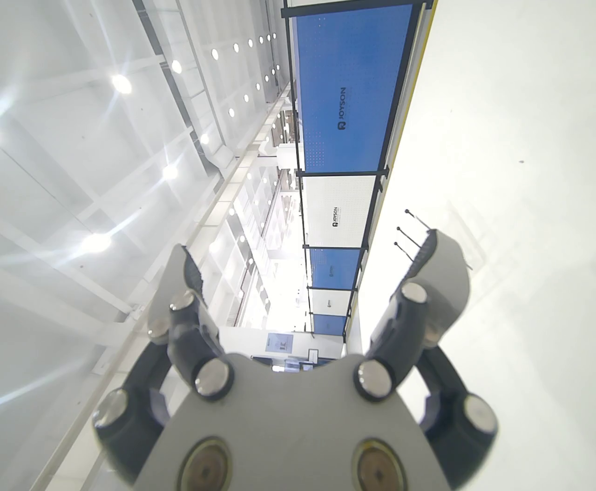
<question>Estimate depth: the point at [152, 108]. Measure in cm. A rough figure will do.</question>
<answer>322</answer>
<question>What's the distance to the point at [83, 141] from the camera position? Measure in cm. A rough figure will do.</question>
<answer>241</answer>
<question>Could you estimate how far the point at [267, 240] is from the camera? Measure in cm. A rough figure will do.</question>
<answer>584</answer>
<question>How far is the point at [160, 343] from me, looking through this camera? Measure in cm. A rough figure will do.</question>
<answer>8</answer>
<question>Looking at this photo, would you say the point at [447, 46] is nearer to the camera than the point at [113, 301]?</question>
<answer>yes</answer>
<question>Not the pixel distance, the real one: how far is the point at [83, 141] from the point at [152, 108]? Measure in cm. A rough figure will do.</question>
<answer>119</answer>
